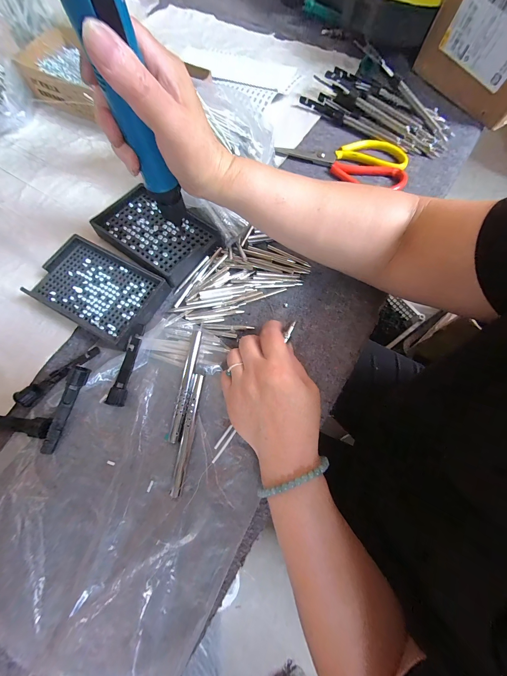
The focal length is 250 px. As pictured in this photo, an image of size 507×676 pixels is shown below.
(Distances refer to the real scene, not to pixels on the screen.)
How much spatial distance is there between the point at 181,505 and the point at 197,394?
9.8cm

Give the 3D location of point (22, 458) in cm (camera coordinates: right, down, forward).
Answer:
(-21.3, 11.1, 23.1)

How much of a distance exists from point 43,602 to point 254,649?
786 millimetres

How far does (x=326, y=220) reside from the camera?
0.229 metres

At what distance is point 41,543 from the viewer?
0.212 meters

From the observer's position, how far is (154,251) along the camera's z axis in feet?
0.989

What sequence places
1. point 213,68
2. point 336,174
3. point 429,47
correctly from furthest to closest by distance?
point 213,68, point 429,47, point 336,174

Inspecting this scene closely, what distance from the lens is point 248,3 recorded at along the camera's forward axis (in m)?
0.577

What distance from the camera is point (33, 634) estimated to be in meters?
0.191

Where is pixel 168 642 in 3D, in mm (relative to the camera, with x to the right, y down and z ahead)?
(-63, 227, 188)

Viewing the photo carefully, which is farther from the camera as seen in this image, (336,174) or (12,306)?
(336,174)

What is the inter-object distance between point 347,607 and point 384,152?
542 mm

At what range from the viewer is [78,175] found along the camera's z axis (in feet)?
1.206

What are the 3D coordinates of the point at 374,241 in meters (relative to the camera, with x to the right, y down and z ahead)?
(0.112, -0.090, 0.233)

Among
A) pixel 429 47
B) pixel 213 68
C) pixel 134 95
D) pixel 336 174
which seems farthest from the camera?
pixel 213 68

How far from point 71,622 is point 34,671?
39mm

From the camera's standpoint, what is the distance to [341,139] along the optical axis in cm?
39.8

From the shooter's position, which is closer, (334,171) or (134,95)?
(134,95)

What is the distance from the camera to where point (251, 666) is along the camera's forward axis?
2.090 feet

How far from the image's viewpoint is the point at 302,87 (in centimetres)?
44.0

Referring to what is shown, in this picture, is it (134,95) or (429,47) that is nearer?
(134,95)

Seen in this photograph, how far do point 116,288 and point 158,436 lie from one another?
17.2 cm

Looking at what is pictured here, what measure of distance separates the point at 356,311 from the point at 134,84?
0.266 metres
